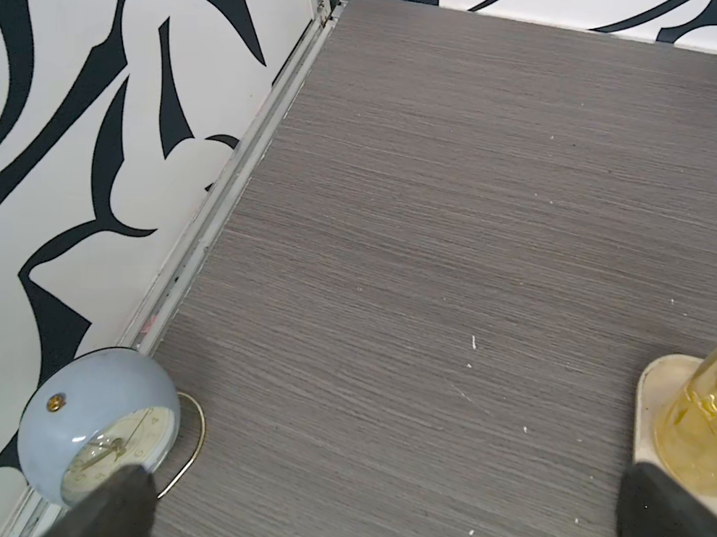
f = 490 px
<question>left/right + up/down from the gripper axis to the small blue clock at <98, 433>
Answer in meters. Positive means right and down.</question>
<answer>-0.157, 0.137</answer>
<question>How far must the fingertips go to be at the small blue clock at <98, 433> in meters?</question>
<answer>0.247</answer>
